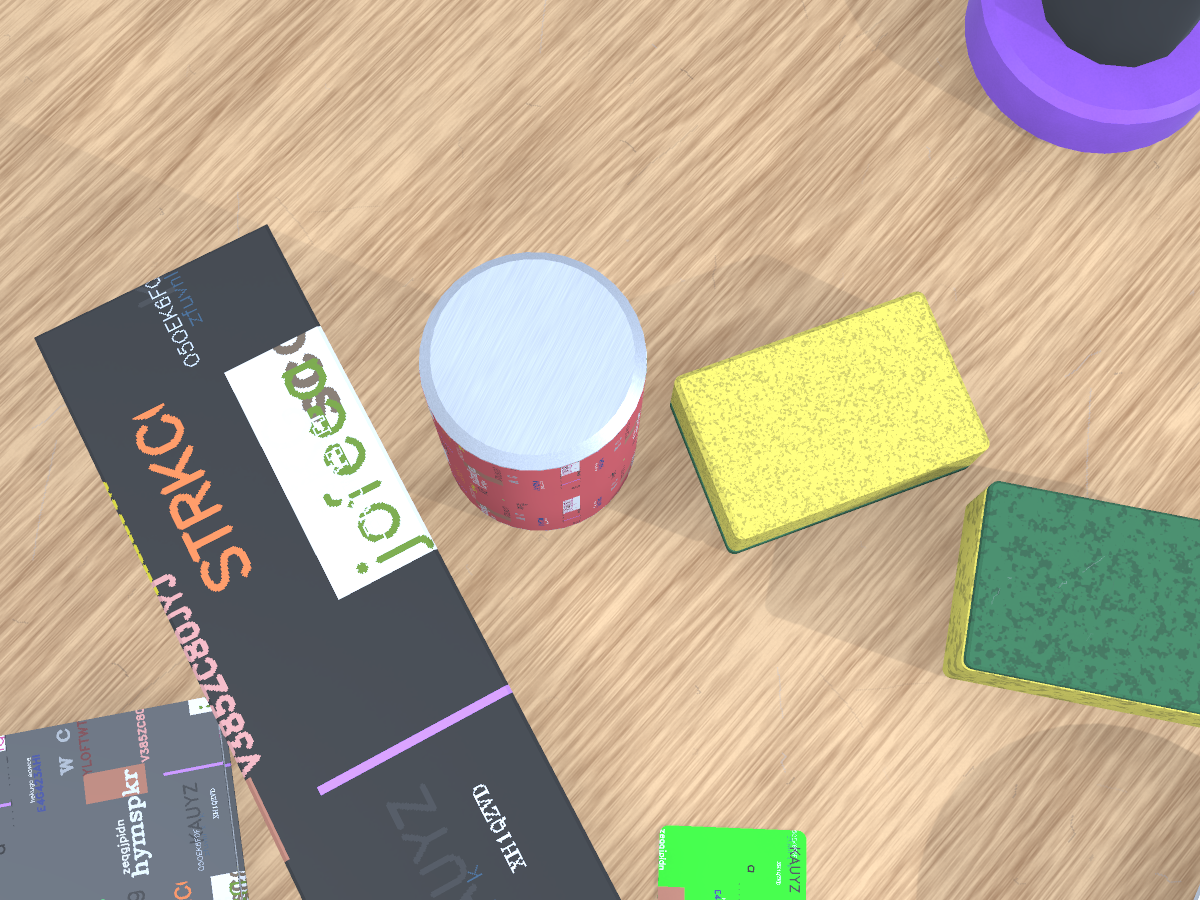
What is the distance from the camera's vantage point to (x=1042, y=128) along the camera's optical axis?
0.628 meters

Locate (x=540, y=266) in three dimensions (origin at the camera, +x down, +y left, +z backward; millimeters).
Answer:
(-60, 19, -507)

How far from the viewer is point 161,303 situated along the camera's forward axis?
340mm

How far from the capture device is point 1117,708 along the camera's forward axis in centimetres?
57.5

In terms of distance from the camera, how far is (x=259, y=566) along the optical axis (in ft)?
1.070

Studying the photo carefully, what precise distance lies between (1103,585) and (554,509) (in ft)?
0.650

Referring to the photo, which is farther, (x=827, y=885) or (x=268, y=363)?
(x=827, y=885)

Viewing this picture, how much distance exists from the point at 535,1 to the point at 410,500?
37.8 centimetres

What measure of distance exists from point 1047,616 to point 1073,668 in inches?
0.79

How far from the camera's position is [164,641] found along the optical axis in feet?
1.923

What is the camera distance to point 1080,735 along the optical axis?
1.908 feet

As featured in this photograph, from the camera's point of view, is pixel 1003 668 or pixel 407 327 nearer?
pixel 1003 668

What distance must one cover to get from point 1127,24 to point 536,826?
41.2cm

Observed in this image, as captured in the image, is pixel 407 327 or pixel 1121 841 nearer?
pixel 1121 841

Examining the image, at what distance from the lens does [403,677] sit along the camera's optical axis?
32.1 cm

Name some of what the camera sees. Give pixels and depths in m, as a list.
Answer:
- sponge (826,421): 0.575 m

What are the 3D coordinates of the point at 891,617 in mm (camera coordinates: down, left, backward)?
(64, -111, -591)

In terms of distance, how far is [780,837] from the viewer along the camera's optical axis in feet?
1.872
